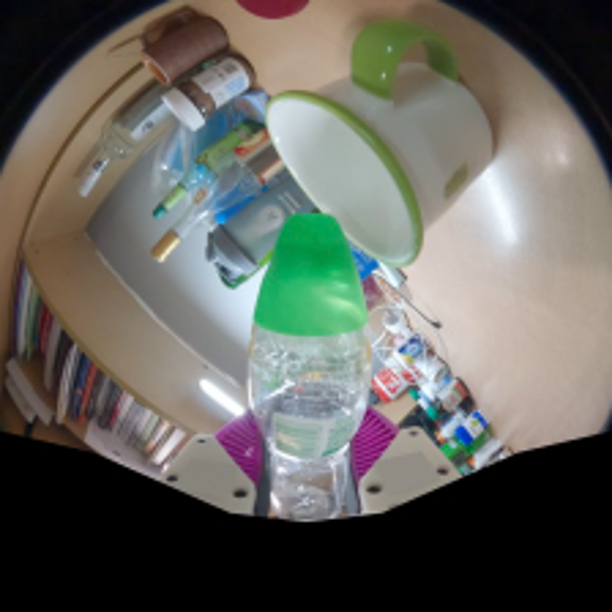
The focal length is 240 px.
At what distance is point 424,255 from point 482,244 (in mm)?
107

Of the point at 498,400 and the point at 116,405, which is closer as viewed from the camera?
the point at 498,400

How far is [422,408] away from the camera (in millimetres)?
603

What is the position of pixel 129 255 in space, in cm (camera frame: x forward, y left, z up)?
(54.5, 51.6, 14.5)

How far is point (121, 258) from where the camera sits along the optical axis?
1.769 feet

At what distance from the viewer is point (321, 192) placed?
0.457 feet

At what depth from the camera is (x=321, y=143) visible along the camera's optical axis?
0.102 m

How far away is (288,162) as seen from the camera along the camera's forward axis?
13.2cm

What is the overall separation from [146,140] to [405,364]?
30.93 inches

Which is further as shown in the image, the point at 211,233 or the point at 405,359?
the point at 405,359

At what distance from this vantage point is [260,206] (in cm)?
32.2

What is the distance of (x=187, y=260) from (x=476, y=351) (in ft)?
2.276

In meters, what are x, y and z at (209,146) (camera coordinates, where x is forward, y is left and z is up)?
(0.308, 0.162, 0.264)

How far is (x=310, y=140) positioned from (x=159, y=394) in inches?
16.72

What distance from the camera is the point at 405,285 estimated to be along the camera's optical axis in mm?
392

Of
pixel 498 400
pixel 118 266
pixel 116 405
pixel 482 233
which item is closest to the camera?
pixel 482 233

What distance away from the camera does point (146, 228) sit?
0.536 m

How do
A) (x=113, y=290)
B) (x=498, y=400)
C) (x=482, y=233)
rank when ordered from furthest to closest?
(x=113, y=290) > (x=498, y=400) > (x=482, y=233)

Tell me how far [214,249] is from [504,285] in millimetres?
363

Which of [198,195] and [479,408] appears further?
[479,408]

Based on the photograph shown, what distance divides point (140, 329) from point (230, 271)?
0.254 metres

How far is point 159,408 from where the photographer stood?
0.314m

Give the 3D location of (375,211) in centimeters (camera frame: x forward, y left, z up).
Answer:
(11.2, -3.5, 4.8)
